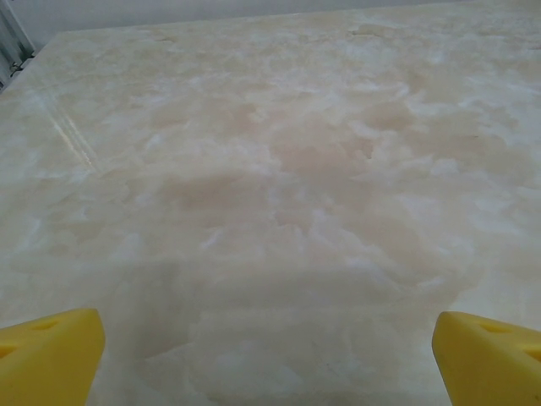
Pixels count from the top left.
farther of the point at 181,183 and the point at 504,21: the point at 504,21
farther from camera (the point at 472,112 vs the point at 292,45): the point at 292,45
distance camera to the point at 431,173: 21 centimeters
